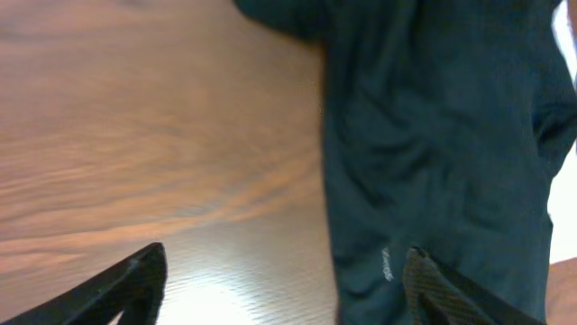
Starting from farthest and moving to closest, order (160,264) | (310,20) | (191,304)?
(310,20) > (191,304) > (160,264)

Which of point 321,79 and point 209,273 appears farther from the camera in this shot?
point 321,79

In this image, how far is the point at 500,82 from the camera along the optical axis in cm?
29.5

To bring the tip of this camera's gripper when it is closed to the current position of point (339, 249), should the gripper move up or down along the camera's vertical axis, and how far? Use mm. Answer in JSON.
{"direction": "down", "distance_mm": 56}

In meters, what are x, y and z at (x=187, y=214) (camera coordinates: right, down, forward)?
(-0.102, 0.055, 0.301)

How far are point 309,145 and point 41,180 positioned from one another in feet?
0.91

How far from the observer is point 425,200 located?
0.30 meters

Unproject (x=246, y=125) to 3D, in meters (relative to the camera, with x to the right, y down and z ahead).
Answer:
(-0.042, -0.038, 0.311)

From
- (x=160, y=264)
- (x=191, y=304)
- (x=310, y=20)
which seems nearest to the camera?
(x=160, y=264)

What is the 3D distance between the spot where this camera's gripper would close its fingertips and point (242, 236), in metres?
0.22

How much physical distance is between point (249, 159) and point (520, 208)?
28.1 cm

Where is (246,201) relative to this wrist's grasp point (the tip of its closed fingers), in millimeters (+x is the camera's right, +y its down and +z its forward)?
(-41, 7, 210)

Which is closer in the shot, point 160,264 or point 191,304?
point 160,264

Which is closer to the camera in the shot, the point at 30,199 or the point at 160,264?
the point at 160,264

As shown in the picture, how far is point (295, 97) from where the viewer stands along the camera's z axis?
317 mm

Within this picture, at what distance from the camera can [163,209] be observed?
0.30 metres

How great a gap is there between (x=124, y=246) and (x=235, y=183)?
12.8 centimetres

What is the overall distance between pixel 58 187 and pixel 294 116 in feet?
0.83

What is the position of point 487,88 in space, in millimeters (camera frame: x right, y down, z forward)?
(205, -73, 295)

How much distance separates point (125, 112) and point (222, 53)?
119mm

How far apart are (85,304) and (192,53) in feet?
0.99

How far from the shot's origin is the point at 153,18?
315 mm

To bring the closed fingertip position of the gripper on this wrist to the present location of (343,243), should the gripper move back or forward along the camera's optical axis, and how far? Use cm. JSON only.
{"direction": "forward", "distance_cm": 20.6}

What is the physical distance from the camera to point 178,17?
317 mm

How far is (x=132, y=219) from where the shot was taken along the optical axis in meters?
0.30

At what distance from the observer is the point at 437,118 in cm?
30.2

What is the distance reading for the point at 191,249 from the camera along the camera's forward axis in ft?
0.98
